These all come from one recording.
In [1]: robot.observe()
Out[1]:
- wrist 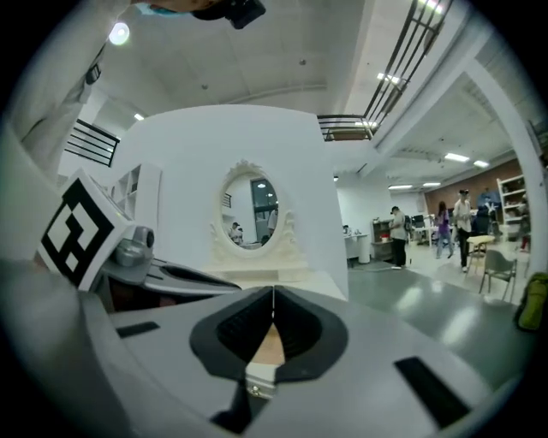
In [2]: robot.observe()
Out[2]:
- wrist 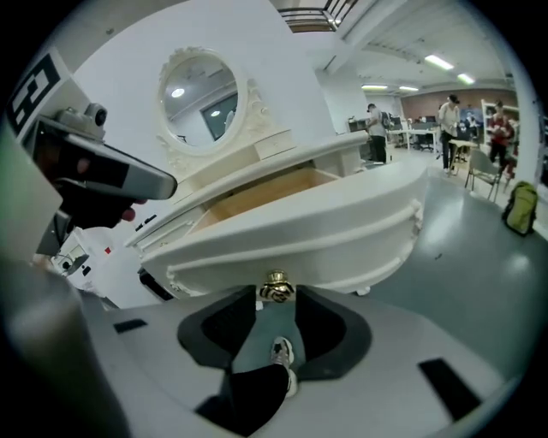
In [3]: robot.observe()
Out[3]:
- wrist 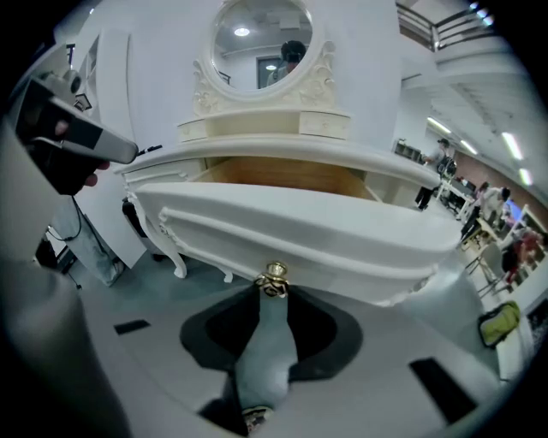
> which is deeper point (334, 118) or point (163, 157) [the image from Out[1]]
Point (334, 118).
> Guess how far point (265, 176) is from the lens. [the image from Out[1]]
Approximately 870mm.
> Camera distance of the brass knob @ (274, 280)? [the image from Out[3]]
Approximately 100mm.
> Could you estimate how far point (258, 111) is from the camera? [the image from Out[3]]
Approximately 376mm.
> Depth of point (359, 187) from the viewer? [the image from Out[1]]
Approximately 3410mm.
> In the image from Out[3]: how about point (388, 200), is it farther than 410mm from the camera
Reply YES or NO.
NO.
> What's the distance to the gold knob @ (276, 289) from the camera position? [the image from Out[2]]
Approximately 104mm.
